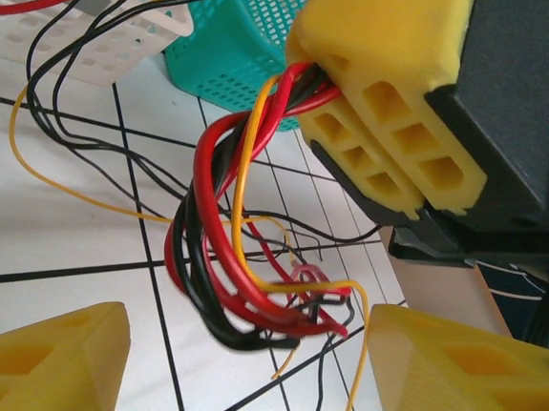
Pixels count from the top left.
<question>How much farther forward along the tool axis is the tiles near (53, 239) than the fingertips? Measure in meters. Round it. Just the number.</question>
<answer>0.10</answer>
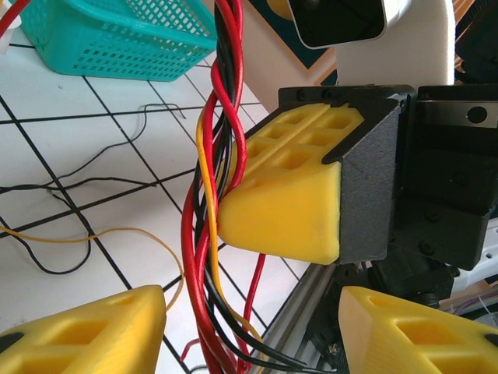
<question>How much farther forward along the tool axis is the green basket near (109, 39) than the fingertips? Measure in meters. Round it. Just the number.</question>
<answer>0.28</answer>
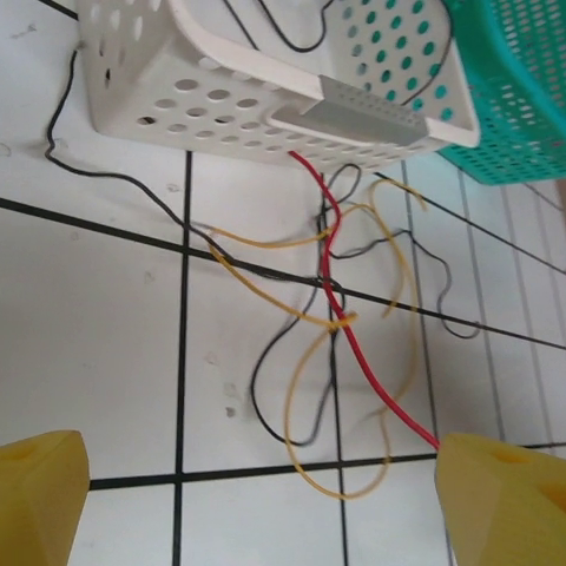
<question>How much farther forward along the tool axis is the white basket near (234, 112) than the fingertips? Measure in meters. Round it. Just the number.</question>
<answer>0.14</answer>
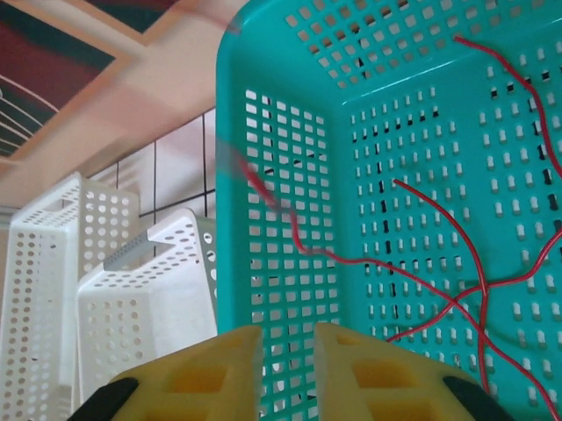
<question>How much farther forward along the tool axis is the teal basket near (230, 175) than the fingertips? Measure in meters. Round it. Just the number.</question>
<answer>0.14</answer>
